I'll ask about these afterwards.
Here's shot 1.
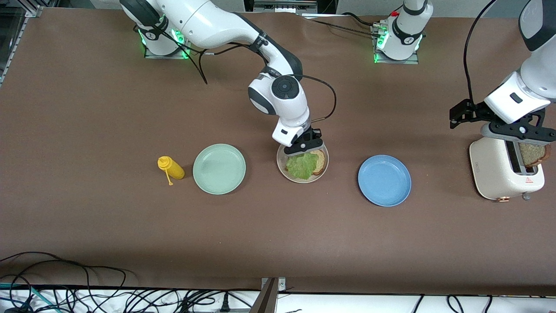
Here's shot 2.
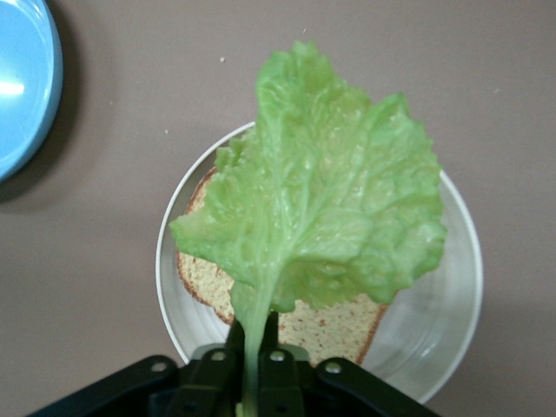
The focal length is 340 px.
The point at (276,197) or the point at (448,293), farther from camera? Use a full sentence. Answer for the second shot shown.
For the point at (276,197) versus the point at (448,293), the deeper object is the point at (448,293).
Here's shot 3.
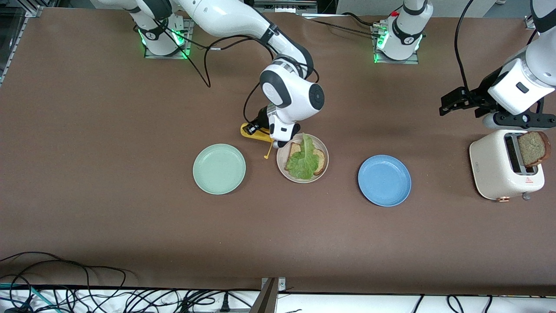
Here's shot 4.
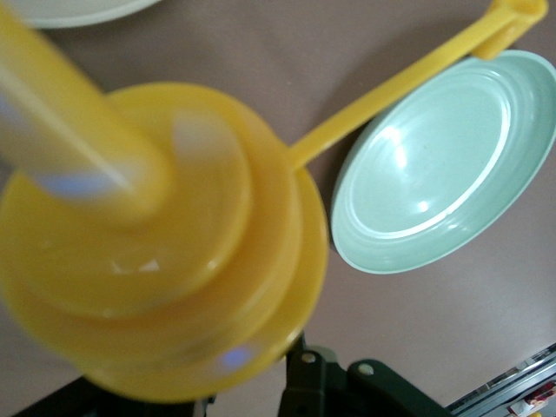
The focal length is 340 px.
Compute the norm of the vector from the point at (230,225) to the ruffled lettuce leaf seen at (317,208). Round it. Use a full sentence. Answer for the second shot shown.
A string stretched from the point at (230,225) to the ruffled lettuce leaf seen at (317,208) would measure 4cm.
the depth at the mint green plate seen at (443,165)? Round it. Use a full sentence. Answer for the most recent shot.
As far as I can tell, the mint green plate seen at (443,165) is 28cm from the camera.
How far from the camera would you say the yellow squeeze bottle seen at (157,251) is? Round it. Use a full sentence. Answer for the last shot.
The yellow squeeze bottle seen at (157,251) is at a depth of 8cm.
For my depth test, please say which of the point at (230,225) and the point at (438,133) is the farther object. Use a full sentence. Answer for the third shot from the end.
Depth comparison of the point at (230,225) and the point at (438,133): the farther is the point at (438,133).
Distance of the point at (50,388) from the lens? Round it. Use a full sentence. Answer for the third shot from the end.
In camera coordinates, the point at (50,388) has a depth of 27cm.
